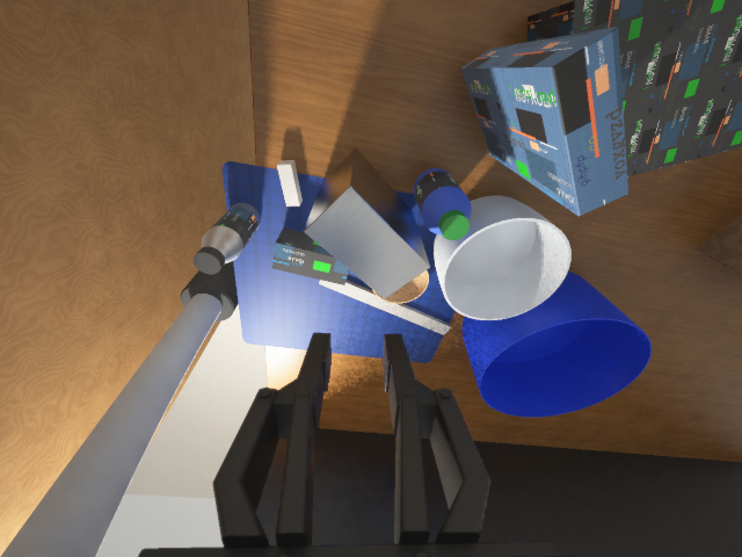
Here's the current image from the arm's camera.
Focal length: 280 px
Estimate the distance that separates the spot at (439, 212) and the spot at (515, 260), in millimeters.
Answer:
229 millimetres.
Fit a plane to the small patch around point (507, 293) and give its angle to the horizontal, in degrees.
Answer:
87°.
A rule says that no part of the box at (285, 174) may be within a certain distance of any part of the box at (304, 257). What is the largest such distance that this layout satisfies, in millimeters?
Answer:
45 millimetres.
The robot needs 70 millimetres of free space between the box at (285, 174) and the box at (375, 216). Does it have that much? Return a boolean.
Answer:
False
